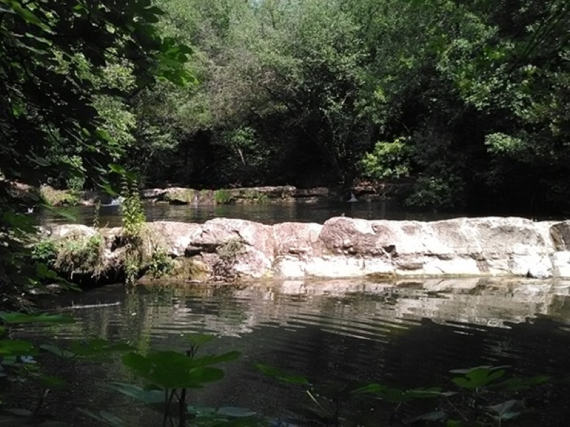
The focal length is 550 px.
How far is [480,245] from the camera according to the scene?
34.8 ft

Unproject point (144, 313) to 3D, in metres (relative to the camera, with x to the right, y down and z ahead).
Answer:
(-1.94, 1.38, 7.55)

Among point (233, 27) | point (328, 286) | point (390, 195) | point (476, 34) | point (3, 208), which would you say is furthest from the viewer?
point (233, 27)

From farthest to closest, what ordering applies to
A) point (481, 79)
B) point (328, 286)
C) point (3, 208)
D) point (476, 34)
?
point (476, 34)
point (328, 286)
point (481, 79)
point (3, 208)

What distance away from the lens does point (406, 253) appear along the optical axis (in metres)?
10.5

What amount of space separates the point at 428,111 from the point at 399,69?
1516 centimetres

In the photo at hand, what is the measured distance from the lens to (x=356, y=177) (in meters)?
26.9

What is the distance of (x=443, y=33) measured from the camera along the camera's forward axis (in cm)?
494

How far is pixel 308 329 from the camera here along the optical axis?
6.84 meters

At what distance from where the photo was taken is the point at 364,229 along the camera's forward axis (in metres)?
10.6

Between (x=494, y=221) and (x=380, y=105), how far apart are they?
1289 centimetres

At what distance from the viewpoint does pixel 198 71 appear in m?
28.3

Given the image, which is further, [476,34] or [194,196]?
[194,196]

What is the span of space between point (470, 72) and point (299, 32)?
21.6 meters

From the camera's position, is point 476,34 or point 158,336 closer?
point 158,336

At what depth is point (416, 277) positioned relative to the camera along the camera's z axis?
10172mm

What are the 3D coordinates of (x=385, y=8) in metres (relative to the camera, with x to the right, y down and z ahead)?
(4.48, -9.16, 24.44)

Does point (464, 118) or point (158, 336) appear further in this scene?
point (464, 118)

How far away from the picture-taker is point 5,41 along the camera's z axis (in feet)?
5.43

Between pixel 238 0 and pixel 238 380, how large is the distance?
43.0m

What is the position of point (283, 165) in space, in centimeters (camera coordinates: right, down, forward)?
(-8, -258, 2972)

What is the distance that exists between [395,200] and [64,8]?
21331mm

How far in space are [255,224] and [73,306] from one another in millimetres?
3836
